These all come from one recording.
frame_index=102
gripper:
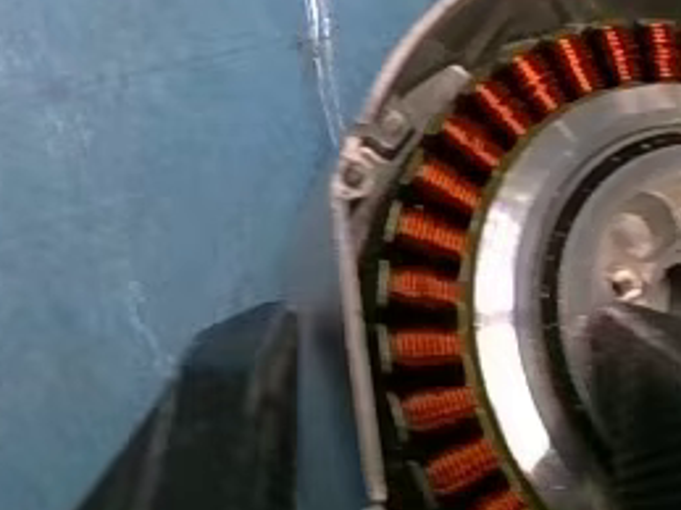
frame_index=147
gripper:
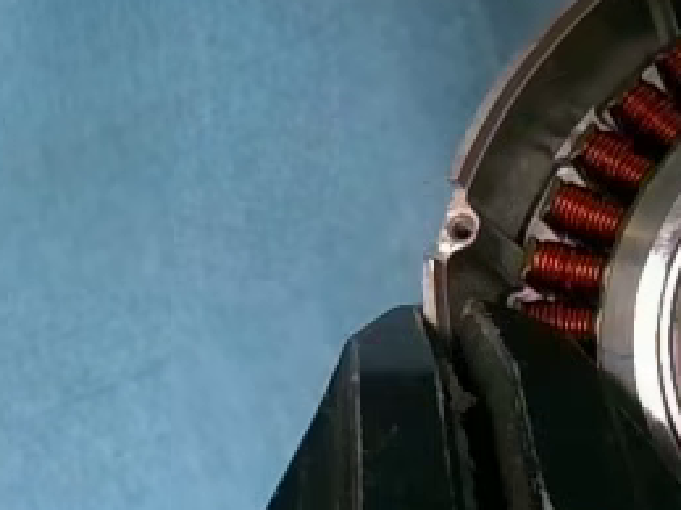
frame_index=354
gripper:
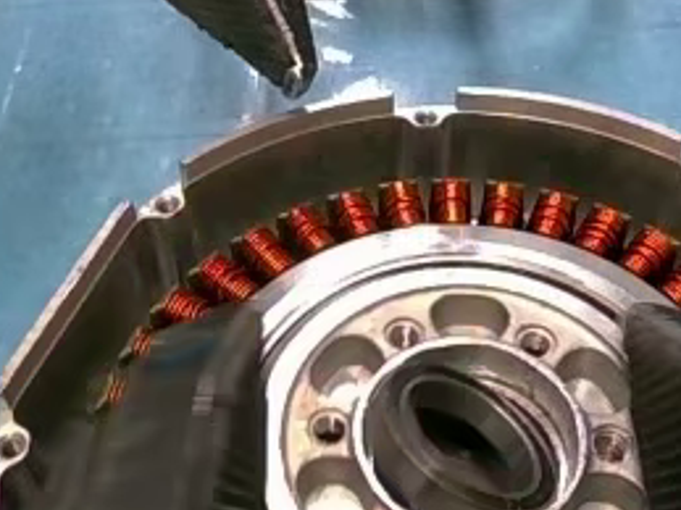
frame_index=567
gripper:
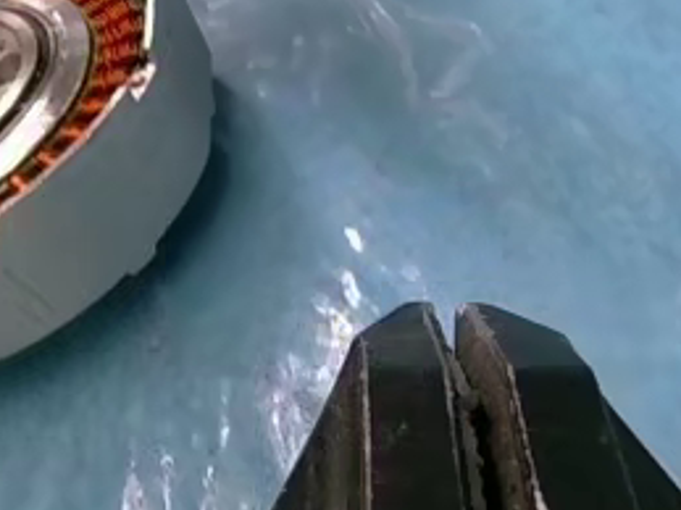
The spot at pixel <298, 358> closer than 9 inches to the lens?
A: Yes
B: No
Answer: A
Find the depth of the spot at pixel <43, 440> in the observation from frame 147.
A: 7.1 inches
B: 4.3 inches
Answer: A
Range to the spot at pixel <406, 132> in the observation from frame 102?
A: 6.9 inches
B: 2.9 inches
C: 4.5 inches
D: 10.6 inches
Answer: C
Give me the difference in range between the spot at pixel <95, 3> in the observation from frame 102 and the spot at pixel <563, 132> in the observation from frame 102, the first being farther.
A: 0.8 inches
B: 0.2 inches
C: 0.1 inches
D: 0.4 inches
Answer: A
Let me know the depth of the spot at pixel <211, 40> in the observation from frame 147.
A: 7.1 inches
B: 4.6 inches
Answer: A
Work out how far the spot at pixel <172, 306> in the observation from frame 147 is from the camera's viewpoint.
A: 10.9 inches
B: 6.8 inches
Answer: B
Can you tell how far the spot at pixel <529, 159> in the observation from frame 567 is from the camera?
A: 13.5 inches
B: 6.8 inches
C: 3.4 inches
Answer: B
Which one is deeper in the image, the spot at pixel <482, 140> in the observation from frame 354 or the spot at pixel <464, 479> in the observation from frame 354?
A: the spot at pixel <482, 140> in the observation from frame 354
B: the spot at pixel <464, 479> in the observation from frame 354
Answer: A
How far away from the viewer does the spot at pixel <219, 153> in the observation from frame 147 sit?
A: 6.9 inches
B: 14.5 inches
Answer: A
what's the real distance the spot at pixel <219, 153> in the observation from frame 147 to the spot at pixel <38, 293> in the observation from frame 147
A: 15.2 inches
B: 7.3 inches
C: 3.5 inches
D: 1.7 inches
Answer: D
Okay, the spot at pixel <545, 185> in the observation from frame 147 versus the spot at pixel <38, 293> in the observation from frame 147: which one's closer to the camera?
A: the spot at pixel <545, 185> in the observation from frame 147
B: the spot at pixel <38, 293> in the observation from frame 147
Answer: A
